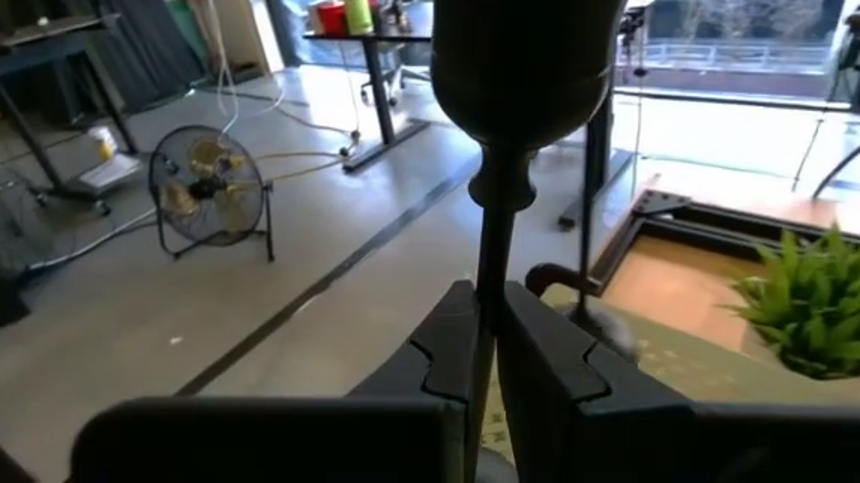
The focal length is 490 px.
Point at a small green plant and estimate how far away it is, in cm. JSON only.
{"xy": [829, 309], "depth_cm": 32.2}
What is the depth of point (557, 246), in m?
2.09
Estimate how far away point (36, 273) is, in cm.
237.8
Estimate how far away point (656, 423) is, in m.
0.04
